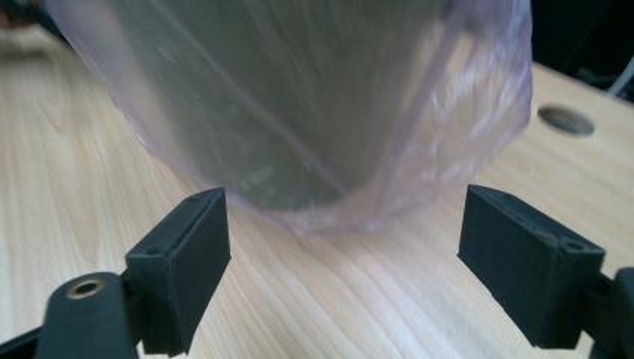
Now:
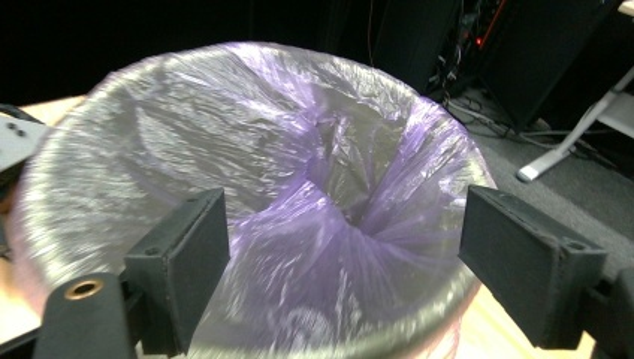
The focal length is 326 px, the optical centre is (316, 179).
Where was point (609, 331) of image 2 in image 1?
on the gripper
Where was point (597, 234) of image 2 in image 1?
out of view
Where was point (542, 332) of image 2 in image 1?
on the gripper
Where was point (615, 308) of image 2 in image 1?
on the gripper
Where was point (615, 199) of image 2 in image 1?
out of view
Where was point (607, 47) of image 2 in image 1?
out of view
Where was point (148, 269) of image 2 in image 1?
on the gripper
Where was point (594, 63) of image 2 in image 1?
out of view
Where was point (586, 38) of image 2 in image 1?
out of view
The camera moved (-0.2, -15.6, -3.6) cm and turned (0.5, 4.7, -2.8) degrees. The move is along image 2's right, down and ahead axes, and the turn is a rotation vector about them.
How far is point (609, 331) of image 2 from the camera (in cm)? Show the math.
In image 1: it moves with the camera, so can't triangulate
Estimated depth ≈ 5.8 cm
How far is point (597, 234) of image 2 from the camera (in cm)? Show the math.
In image 1: out of view, so can't triangulate
Estimated depth ≈ 132.8 cm
